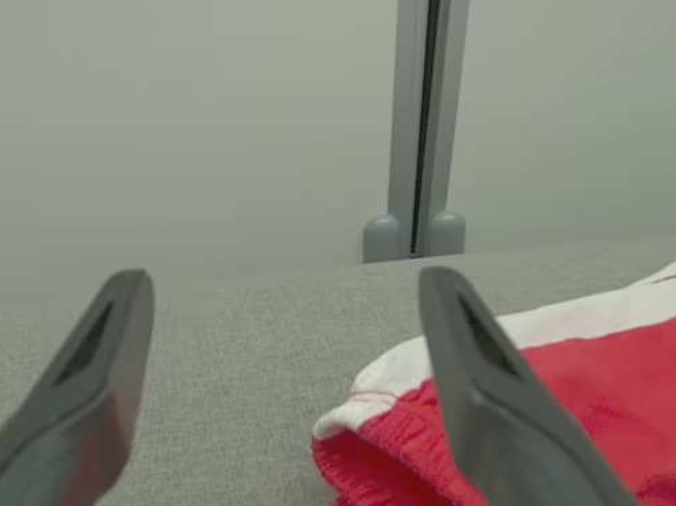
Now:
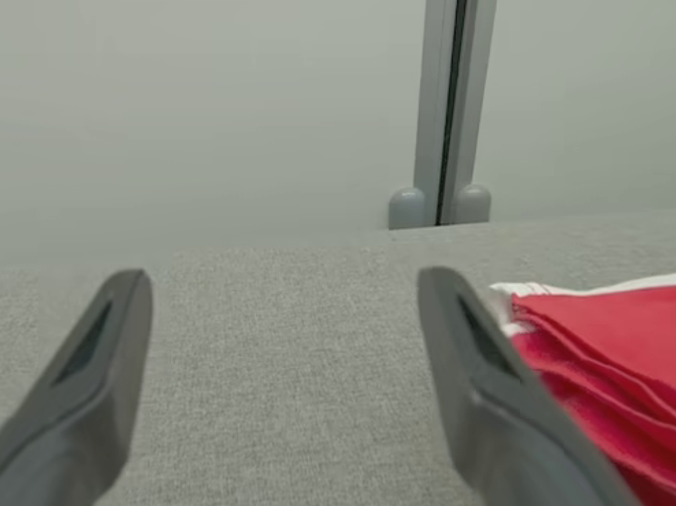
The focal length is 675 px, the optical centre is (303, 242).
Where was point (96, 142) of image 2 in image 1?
[63, 173]
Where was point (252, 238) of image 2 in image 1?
[225, 268]
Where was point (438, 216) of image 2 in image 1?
[413, 245]
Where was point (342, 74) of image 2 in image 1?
[314, 102]
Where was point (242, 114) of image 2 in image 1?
[213, 142]
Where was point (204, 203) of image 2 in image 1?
[175, 233]
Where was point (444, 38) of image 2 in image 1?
[415, 66]
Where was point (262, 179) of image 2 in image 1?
[234, 208]
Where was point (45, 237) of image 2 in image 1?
[11, 270]
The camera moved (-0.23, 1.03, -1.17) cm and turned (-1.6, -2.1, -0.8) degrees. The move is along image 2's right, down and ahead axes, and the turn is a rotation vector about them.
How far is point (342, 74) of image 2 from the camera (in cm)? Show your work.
Same point in image 1: (314, 102)
Lens distortion: small
Without the rotation = (314, 102) rotated by (1.6, 2.1, 0.8) degrees = (341, 82)
Disparity in y = 82 − 74 = 8 px, too small to triangulate
Depth ≈ 65.8 cm
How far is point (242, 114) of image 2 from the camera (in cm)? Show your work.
Same point in image 1: (213, 142)
Lens distortion: small
Without the rotation = (213, 142) rotated by (1.6, 2.1, 0.8) degrees = (239, 122)
Disparity in y = 122 − 114 = 8 px, too small to triangulate
Depth ≈ 66.6 cm
